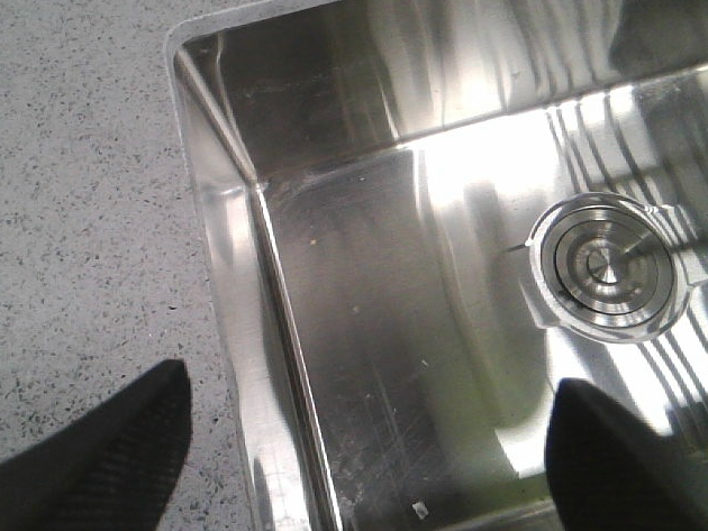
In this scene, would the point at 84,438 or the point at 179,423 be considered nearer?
the point at 84,438

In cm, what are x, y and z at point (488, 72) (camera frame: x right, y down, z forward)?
(11.0, -15.9, 44.9)

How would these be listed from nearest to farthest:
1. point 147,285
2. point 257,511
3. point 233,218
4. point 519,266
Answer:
point 257,511
point 147,285
point 233,218
point 519,266

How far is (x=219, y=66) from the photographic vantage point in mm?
346

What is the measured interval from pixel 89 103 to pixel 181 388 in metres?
0.252

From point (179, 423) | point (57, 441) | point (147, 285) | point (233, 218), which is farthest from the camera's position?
point (233, 218)

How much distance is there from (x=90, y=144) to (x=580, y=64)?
40.2 centimetres

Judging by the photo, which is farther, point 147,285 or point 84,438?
point 147,285

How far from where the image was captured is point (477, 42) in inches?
16.03

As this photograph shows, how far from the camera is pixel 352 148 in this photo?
492 millimetres

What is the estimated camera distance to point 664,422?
1.481ft

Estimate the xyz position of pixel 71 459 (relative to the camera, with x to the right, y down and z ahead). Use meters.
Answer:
(-0.039, 0.026, 0.076)

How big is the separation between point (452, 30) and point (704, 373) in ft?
1.118

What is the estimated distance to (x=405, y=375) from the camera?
455 millimetres

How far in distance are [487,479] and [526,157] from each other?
0.915 ft

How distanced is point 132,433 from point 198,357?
17.7cm

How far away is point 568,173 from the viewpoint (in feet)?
1.654

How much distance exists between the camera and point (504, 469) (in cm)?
43.9

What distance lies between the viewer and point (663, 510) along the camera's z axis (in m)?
0.076

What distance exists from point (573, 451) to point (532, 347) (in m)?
0.379

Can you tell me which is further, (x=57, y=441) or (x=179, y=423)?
(x=179, y=423)

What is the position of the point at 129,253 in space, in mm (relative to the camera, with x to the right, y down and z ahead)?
(-112, -6, 274)

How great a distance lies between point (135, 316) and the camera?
0.868 ft
